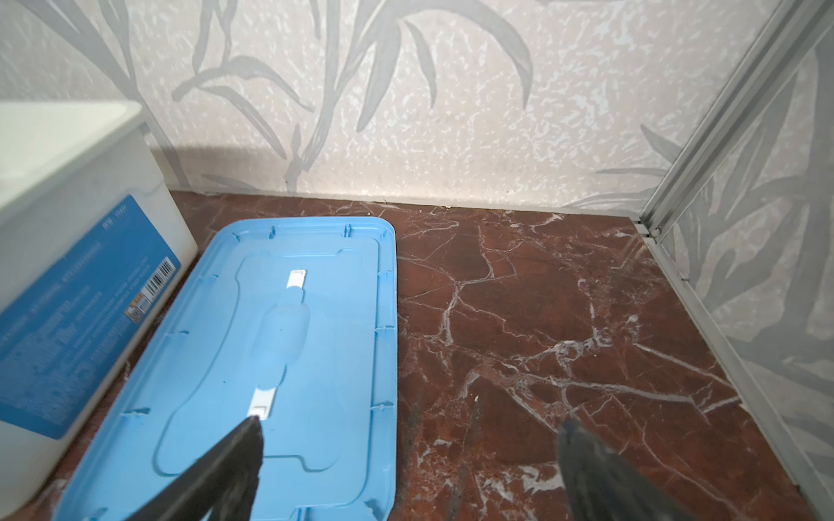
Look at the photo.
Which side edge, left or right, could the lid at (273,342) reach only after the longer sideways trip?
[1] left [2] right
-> 2
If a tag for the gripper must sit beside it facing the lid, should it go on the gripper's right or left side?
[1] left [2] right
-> 1
